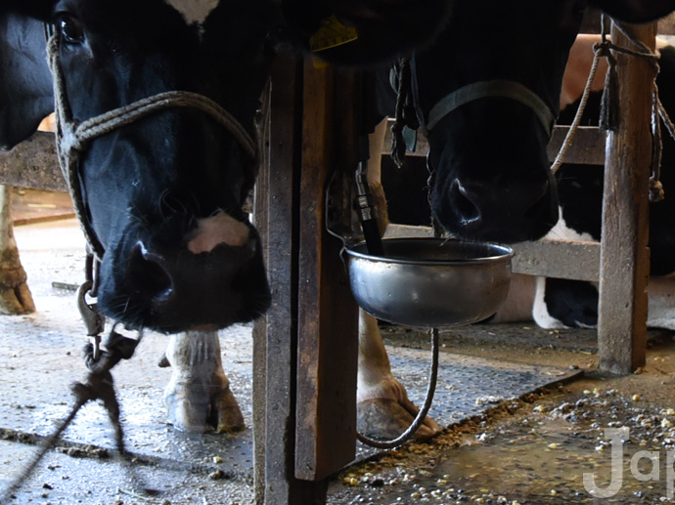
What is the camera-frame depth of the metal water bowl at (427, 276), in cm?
262.9
